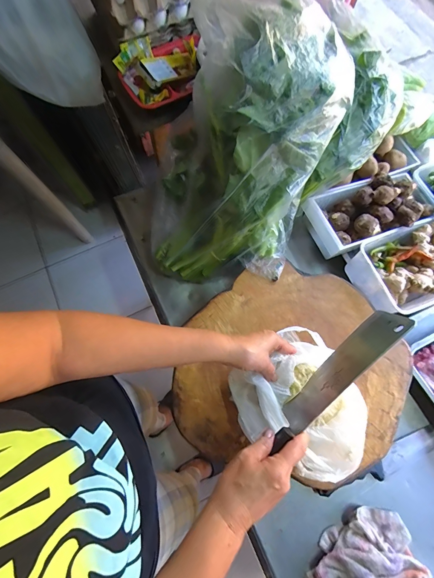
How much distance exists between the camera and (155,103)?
2.066 feet

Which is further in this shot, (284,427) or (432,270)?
(432,270)

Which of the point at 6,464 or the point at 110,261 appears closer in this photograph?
the point at 6,464

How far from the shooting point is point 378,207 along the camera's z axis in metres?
0.627

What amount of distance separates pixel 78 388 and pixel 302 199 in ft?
1.691

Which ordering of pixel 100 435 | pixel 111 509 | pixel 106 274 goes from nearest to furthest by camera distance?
pixel 111 509 < pixel 100 435 < pixel 106 274

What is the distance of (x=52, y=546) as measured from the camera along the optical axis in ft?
0.663

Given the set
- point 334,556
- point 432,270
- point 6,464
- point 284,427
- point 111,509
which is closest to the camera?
point 6,464

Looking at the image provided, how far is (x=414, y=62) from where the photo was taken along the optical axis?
79.26 inches

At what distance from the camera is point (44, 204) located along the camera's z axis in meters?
1.213

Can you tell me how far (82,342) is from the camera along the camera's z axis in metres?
0.346

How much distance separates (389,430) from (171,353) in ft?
1.351

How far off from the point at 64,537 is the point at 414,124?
889 mm

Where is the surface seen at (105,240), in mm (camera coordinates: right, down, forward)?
(-531, -232, 1430)

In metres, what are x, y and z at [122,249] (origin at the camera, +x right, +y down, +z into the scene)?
(-0.436, -0.185, 1.397)

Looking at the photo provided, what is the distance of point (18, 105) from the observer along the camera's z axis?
949mm

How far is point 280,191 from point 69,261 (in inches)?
46.81

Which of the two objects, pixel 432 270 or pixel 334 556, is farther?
pixel 432 270

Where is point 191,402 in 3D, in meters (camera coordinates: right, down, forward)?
(-0.046, 0.206, 0.543)

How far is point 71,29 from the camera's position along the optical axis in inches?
24.70

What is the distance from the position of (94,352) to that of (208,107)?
410mm

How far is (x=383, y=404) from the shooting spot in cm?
53.5

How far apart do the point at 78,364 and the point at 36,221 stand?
48.49 inches
